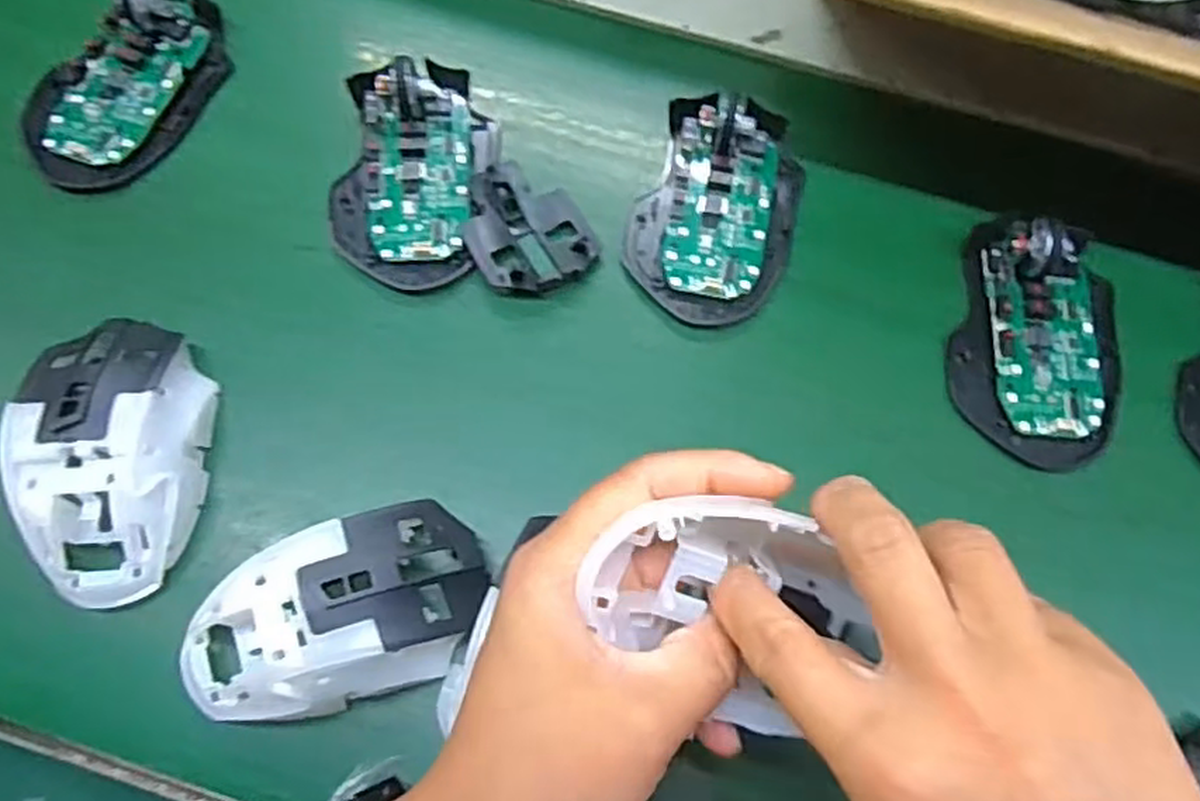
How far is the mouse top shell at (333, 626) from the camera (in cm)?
30.2
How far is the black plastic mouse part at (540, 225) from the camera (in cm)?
37.0
